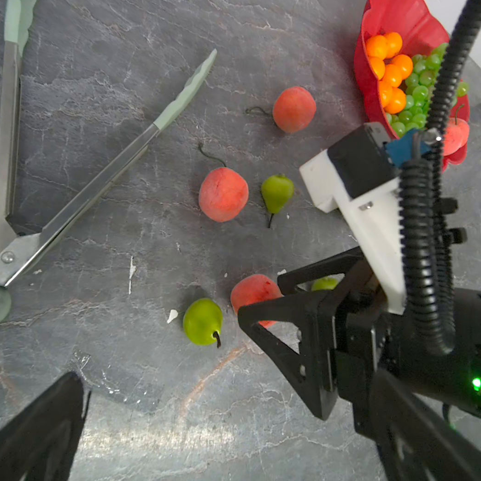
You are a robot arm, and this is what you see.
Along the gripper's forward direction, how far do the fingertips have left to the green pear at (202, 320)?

10.8 cm

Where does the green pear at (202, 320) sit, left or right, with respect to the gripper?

Left

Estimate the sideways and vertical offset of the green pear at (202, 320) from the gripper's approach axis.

Left by 1.7 cm, down by 8.3 cm

